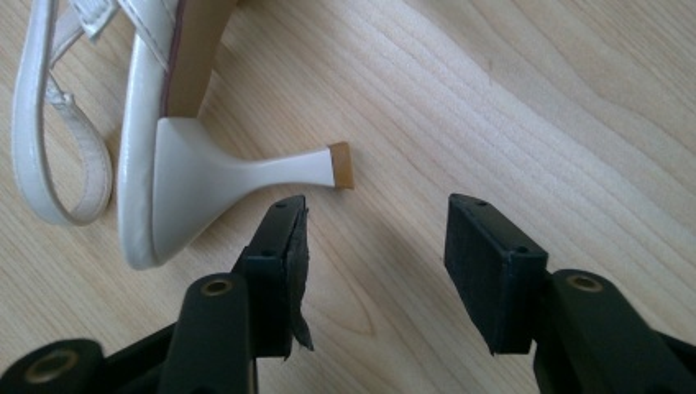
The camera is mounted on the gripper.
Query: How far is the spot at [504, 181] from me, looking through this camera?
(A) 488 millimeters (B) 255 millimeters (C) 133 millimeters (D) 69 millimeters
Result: (C) 133 millimeters
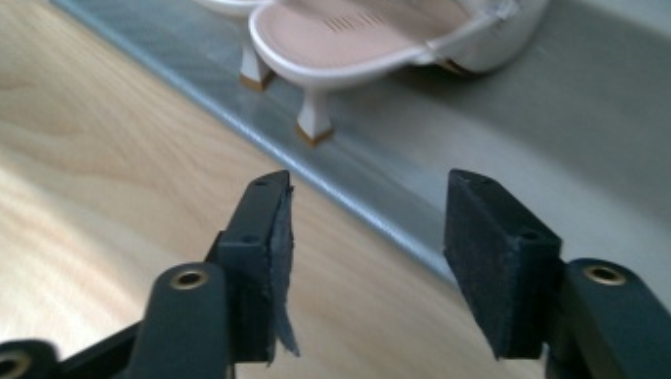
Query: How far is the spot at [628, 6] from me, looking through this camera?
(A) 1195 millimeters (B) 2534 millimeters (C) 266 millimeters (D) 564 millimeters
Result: (C) 266 millimeters
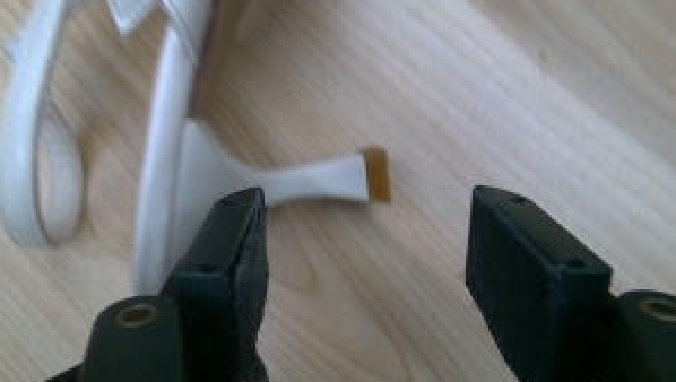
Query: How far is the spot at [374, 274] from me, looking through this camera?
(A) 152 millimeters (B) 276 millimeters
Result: (A) 152 millimeters
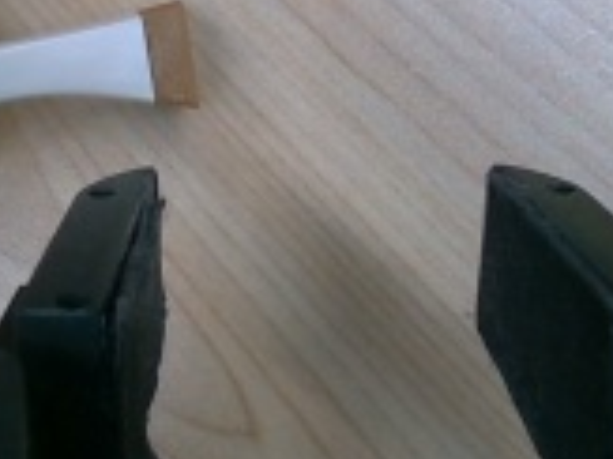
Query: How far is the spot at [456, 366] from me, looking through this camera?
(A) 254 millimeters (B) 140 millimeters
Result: (B) 140 millimeters
